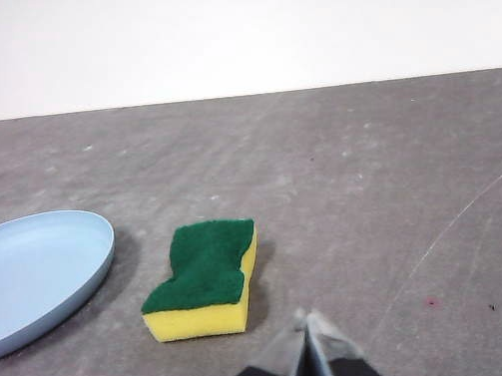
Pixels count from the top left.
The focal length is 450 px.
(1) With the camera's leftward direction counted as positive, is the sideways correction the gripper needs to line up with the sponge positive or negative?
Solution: positive
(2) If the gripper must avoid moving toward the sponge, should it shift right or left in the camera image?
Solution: right
